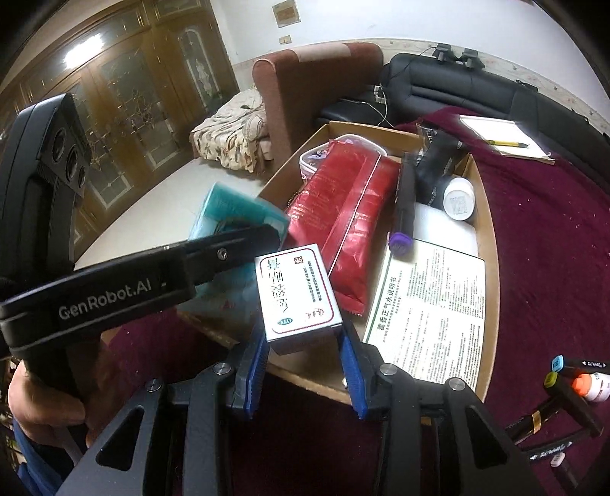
Operator: Estimate, in the real 3D scene, the distance from the point at (137, 99) to the point at (266, 87).
A. 195.6 cm
B. 97.1 cm
Robot: A. 195.6 cm
Operator: Does the point at (252, 431) or the point at (173, 142) sit farther from the camera?
A. the point at (173, 142)
B. the point at (252, 431)
Robot: A. the point at (173, 142)
Operator: Kindly provide the distance between the point at (375, 121) and the point at (374, 128).
A. 38.9 cm
B. 172.9 cm
C. 63.9 cm
D. 105.1 cm
Robot: D. 105.1 cm
Operator: How much greater is the camera distance to the point at (137, 99) than to the point at (374, 128)?
A. 211.8 cm
B. 133.7 cm
Robot: B. 133.7 cm
Operator: Please report the distance between the lens and the point at (266, 87).
A. 151.8 cm
B. 93.9 cm
Robot: B. 93.9 cm
